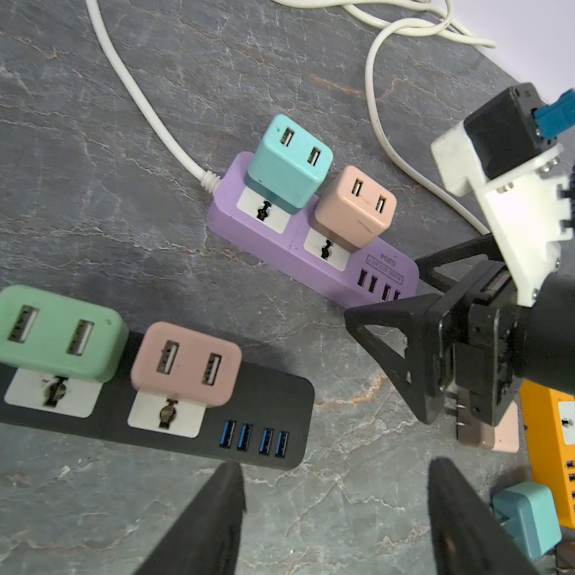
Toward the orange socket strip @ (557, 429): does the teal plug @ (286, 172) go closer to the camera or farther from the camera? farther
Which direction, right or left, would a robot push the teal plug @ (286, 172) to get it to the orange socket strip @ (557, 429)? right
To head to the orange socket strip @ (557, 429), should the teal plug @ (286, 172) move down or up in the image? down
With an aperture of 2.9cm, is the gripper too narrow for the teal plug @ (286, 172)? yes
